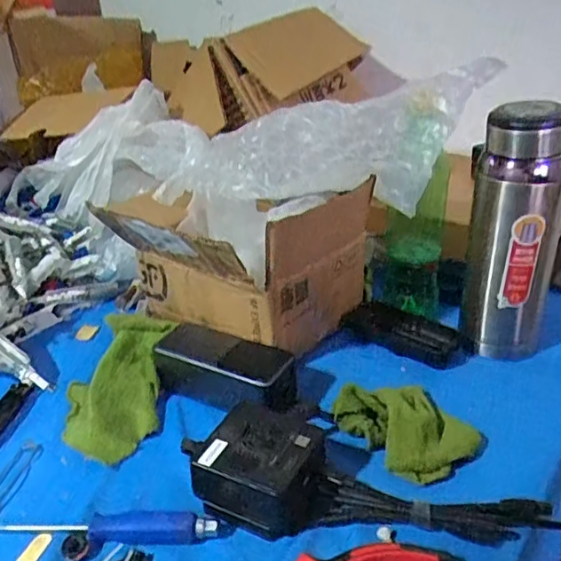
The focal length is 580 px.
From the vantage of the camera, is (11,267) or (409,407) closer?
(409,407)

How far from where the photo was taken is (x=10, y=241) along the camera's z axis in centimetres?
68.5

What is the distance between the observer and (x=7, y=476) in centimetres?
46.8

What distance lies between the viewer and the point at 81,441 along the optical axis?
48.7cm

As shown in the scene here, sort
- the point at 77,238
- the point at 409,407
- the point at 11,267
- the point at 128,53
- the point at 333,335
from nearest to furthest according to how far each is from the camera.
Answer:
the point at 409,407
the point at 333,335
the point at 11,267
the point at 77,238
the point at 128,53

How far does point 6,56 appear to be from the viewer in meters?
1.023

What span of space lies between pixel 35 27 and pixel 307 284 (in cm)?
80.0

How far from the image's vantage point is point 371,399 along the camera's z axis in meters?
0.496

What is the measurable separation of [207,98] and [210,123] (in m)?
0.033

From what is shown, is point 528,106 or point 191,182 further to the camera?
point 191,182

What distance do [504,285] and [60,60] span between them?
2.995 feet

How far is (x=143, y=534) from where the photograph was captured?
40.1 cm

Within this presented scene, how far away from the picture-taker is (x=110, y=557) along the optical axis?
1.295 ft

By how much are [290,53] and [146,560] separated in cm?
89.6

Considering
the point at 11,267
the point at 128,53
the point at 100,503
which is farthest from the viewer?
the point at 128,53

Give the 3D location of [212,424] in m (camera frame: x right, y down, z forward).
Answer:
(-0.059, 0.125, 0.502)

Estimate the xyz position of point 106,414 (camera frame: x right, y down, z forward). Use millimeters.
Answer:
(-154, 119, 511)

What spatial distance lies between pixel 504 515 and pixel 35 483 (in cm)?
35.6

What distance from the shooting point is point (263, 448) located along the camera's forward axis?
42.2cm

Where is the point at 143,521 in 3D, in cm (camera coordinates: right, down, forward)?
(-9.6, 16.9, 40.6)

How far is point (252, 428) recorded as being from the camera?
433mm

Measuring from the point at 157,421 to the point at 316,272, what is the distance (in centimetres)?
19.9

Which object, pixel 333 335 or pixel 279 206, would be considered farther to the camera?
pixel 333 335
